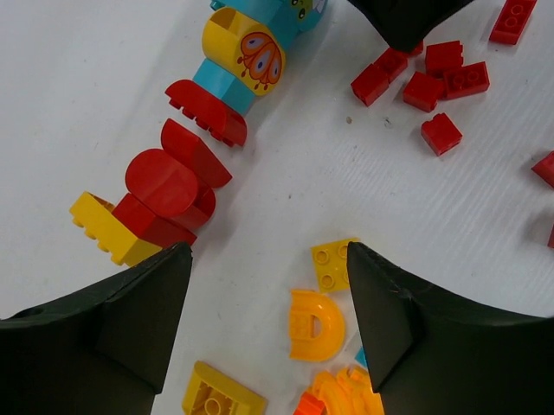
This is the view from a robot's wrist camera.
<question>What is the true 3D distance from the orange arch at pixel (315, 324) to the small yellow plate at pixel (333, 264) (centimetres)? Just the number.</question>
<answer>5</answer>
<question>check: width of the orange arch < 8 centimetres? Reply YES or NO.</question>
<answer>YES</answer>
